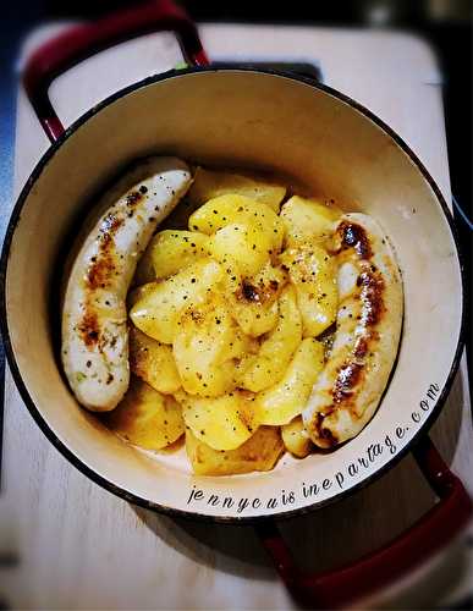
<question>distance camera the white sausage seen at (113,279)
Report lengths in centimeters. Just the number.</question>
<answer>66.2</answer>
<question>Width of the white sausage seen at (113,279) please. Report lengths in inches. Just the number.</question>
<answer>1.2</answer>
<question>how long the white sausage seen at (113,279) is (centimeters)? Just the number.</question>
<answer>14.0</answer>
